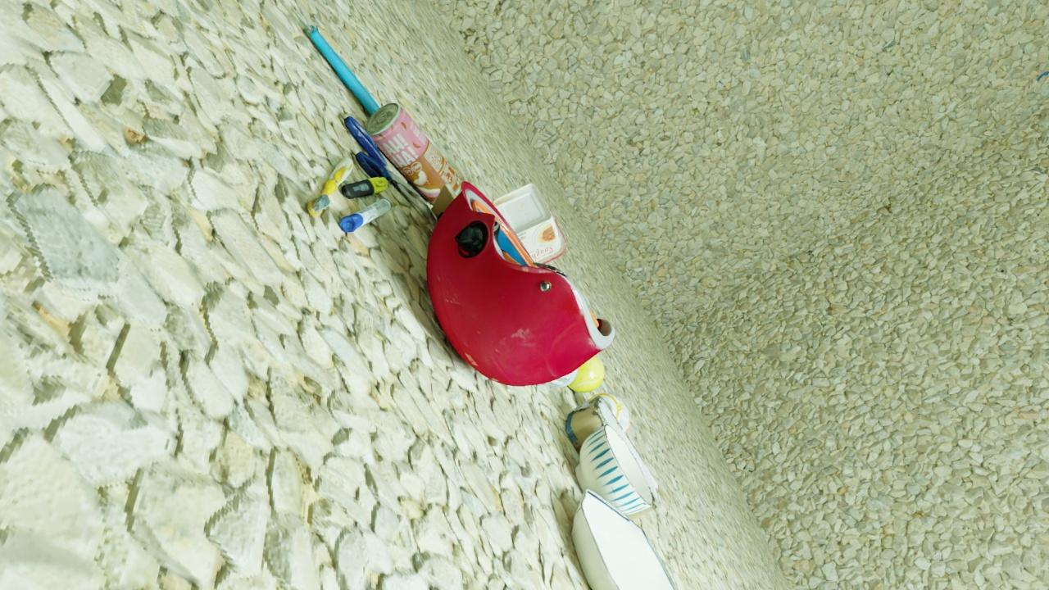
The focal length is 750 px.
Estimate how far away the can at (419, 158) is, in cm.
101.0
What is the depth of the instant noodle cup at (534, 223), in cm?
125.5
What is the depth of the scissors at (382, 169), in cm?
94.1
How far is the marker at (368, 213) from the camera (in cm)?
77.9
